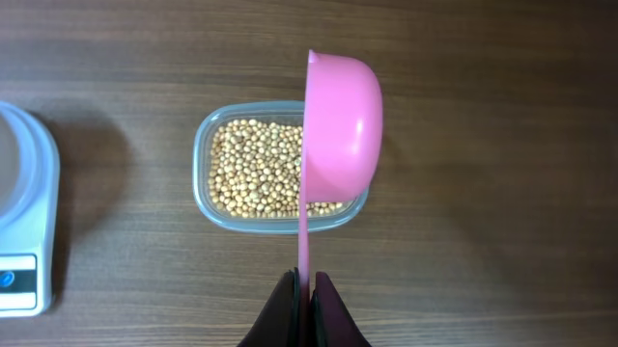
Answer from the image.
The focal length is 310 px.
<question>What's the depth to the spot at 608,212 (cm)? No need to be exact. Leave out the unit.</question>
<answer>37</answer>
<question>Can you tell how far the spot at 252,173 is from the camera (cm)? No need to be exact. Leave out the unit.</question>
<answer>30</answer>
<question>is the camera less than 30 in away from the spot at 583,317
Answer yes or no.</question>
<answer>Yes</answer>
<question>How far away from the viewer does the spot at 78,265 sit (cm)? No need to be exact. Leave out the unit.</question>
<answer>33</answer>
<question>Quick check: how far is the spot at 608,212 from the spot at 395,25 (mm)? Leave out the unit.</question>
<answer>345</answer>
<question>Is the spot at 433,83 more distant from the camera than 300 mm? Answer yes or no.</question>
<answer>Yes</answer>
